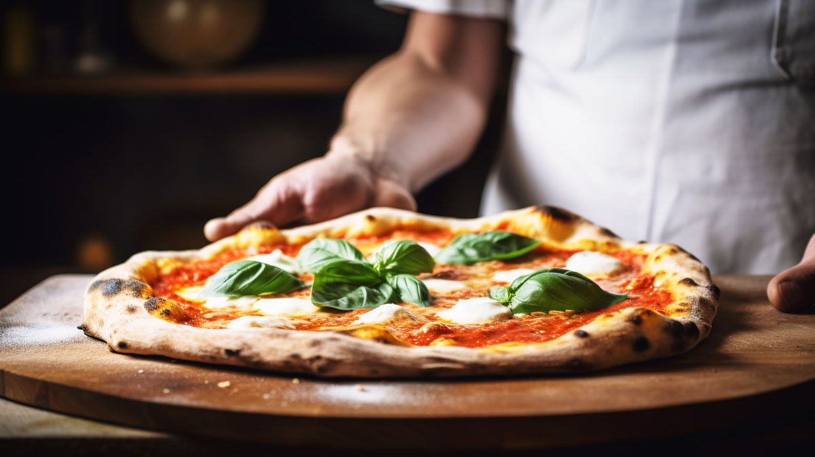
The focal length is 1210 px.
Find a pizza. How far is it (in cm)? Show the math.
Location: (408, 295)
Opposite edges: (85, 300), (716, 295)
Size in pixels = √((716 − 85)² + (300 − 295)²) = 631 px
True size ≈ 30.5 cm
Depth = focal length × true size / size in pixels = 1210 × 30.5 / 631 = 58.5 cm
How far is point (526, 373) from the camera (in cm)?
50.9
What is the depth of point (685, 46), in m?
0.76
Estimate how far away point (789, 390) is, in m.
0.50
